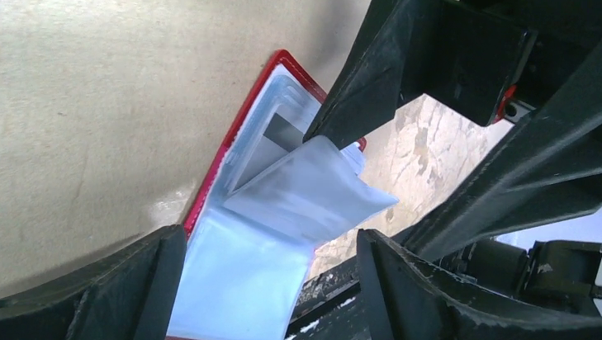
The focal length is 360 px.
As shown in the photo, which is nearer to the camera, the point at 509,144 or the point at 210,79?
the point at 509,144

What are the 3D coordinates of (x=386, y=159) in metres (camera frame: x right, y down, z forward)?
(0.069, -0.008, 0.291)

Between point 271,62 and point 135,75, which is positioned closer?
point 135,75

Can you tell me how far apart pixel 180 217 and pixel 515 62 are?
15.9cm

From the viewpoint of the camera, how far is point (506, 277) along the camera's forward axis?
41.7 centimetres

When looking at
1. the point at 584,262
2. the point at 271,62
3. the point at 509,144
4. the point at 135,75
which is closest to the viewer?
the point at 509,144

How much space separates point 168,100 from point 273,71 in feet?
0.197

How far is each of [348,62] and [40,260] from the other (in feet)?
0.471

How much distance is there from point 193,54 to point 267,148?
2.28 inches

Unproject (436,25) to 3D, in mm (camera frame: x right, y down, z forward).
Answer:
(61, -66, 164)

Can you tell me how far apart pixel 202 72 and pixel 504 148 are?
0.122 metres

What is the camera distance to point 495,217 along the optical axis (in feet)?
0.429

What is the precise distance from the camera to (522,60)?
0.146 metres

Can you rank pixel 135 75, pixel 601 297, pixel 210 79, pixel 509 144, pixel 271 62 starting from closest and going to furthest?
1. pixel 509 144
2. pixel 135 75
3. pixel 210 79
4. pixel 271 62
5. pixel 601 297

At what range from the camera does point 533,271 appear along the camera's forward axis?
0.399 meters

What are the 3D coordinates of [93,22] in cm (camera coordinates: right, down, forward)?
(-7.4, -5.2, 12.3)

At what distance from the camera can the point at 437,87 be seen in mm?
186

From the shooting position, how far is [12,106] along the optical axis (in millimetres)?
111

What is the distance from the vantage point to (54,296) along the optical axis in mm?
73

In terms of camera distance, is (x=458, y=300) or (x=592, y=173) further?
(x=592, y=173)

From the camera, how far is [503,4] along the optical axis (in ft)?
0.488

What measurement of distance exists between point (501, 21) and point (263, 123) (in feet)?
0.366

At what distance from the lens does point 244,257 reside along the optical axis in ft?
0.623
